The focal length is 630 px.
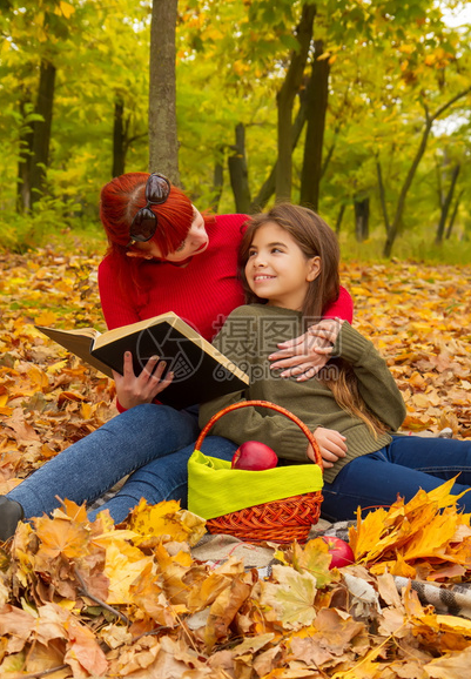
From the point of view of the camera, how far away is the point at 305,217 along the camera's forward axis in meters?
2.60

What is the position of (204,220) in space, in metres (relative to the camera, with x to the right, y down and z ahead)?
(-0.14, -0.55, 2.88)

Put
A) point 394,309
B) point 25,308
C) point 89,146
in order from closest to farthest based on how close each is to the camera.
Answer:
point 25,308 → point 394,309 → point 89,146

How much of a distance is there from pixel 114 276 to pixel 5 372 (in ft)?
4.27

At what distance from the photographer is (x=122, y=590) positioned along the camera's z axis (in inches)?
63.8

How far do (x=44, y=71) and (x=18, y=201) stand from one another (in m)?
2.61

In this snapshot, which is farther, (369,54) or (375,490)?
(369,54)

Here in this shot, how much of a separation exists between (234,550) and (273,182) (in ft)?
30.8

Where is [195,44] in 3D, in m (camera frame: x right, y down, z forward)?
(-0.48, -3.57, 7.62)

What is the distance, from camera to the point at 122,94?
11673mm

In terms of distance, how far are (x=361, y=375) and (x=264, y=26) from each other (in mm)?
5935

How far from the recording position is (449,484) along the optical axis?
2.00m

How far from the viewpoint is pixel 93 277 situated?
6.41m

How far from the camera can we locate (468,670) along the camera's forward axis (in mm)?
1367

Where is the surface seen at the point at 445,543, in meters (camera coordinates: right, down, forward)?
(0.62, 0.60, 1.84)

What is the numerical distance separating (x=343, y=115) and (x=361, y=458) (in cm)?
1073

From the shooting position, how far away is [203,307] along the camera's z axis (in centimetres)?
275

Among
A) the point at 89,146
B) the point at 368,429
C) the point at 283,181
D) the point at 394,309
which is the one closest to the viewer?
the point at 368,429

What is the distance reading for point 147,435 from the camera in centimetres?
232

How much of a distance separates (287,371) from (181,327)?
0.55 m

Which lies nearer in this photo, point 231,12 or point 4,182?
point 231,12

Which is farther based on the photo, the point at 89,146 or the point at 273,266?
the point at 89,146

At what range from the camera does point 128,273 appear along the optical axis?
2726mm
